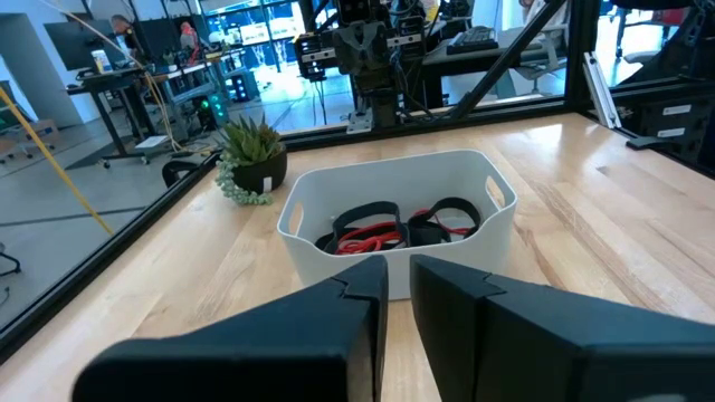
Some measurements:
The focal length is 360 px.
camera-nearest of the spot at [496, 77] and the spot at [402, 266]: The spot at [402, 266]
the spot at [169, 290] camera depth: 15 inches
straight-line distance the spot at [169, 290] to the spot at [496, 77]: 25 inches
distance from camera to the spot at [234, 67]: 165 inches
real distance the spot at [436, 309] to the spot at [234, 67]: 183 inches
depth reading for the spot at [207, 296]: 14 inches
